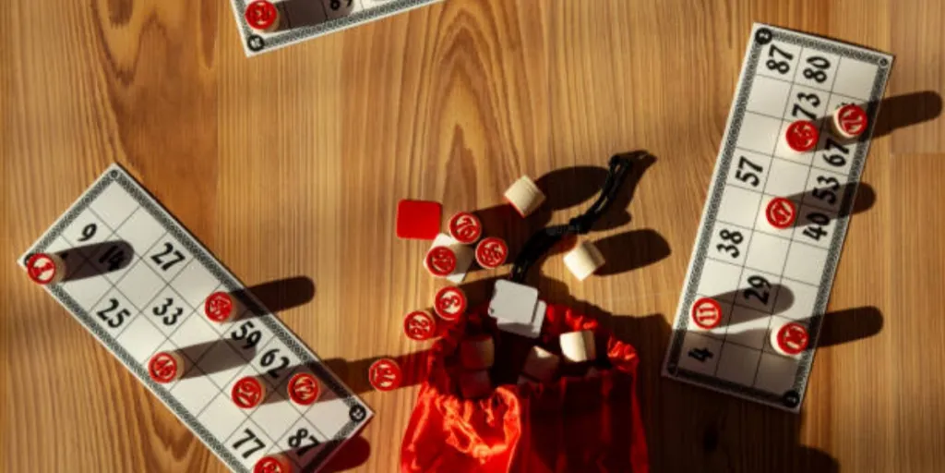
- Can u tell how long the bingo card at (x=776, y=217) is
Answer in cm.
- 20.3cm.
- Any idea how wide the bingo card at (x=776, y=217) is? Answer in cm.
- 7.8cm.
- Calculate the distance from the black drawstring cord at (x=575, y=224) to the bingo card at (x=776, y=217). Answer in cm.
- 10.9cm.
